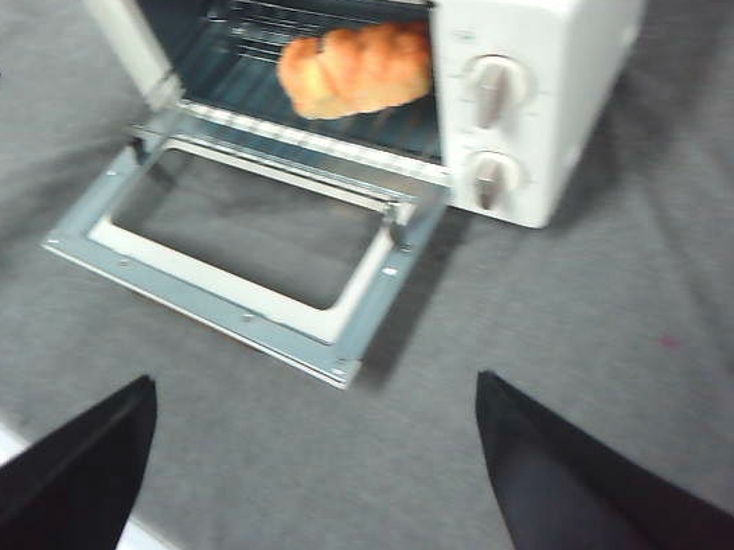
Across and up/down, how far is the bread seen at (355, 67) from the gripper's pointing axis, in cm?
Right: 2.7 cm, up: 3.8 cm.
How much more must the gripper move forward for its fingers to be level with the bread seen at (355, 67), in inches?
12.4 in.
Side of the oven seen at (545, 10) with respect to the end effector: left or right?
Right.
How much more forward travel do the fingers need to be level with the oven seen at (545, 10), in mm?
194 mm.
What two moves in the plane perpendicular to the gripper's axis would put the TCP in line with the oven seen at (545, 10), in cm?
Right: 10.5 cm, up: 7.3 cm.
